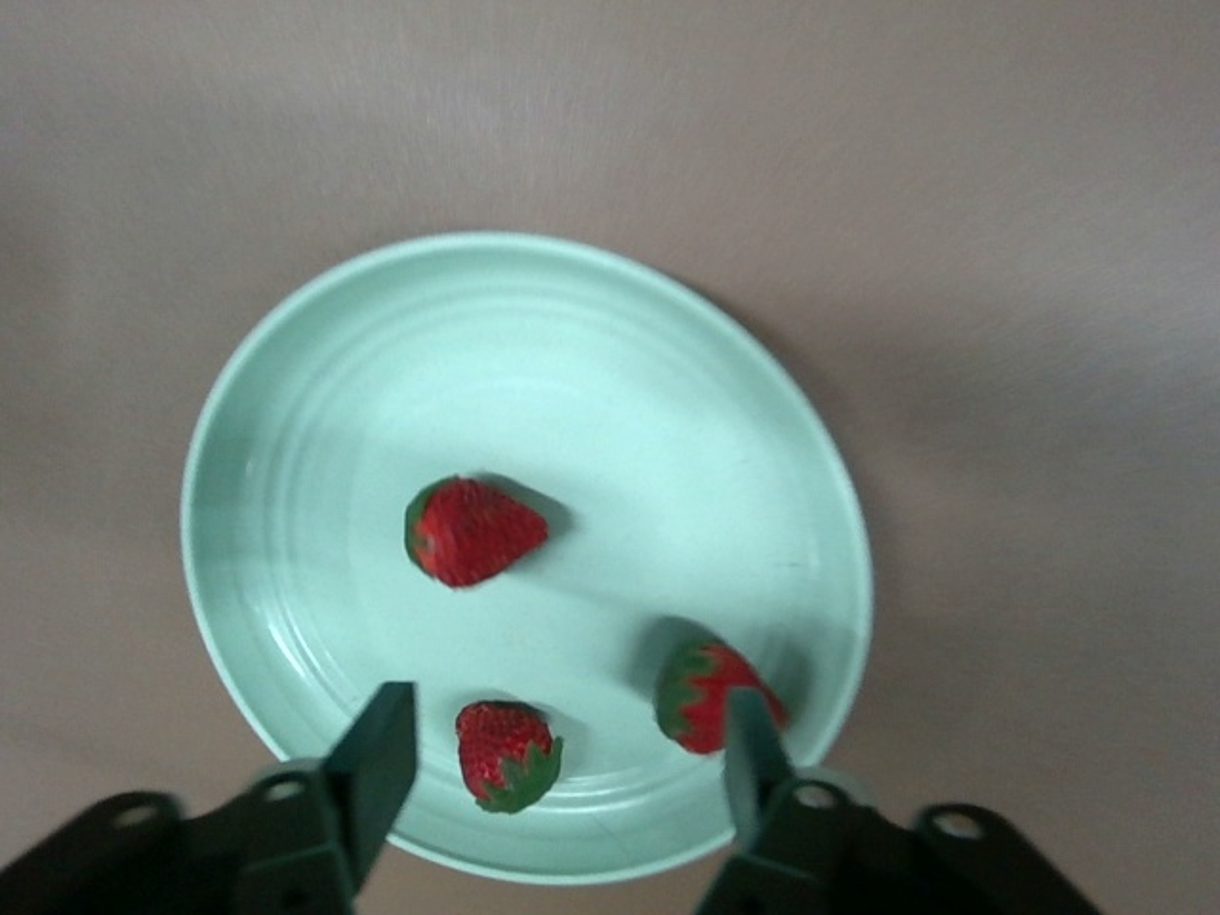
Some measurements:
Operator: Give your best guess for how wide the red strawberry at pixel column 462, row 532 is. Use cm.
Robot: Somewhere near 3.2 cm.
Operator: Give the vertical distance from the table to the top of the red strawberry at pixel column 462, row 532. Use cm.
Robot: It reaches 2.7 cm.
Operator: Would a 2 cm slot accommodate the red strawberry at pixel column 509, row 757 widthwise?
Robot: No
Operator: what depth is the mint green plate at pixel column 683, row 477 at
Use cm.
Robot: 20.7 cm from the camera.
